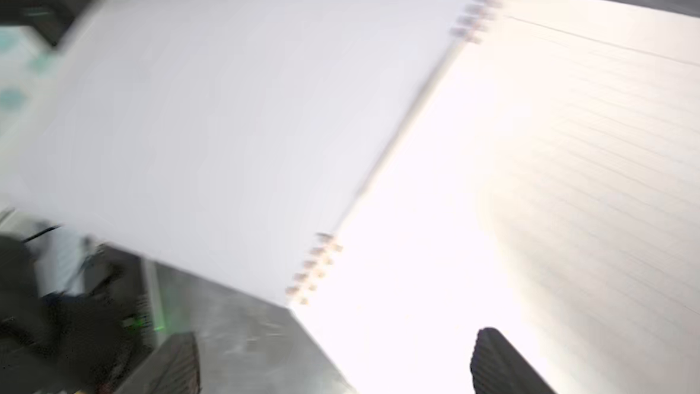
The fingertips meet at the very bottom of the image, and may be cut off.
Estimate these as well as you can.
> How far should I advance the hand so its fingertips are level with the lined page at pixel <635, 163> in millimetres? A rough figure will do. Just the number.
117
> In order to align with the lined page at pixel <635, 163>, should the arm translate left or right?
right
